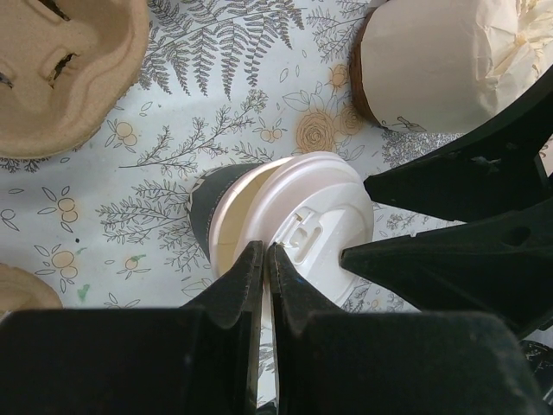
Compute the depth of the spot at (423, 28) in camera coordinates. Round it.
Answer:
About 23 centimeters
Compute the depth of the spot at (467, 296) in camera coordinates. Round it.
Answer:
About 15 centimeters
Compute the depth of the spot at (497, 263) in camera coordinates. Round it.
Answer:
About 13 centimeters
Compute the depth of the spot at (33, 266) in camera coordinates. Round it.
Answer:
About 21 centimeters
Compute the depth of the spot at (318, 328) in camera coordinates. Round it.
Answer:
About 3 centimeters
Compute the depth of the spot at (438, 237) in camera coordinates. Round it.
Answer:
About 14 centimeters
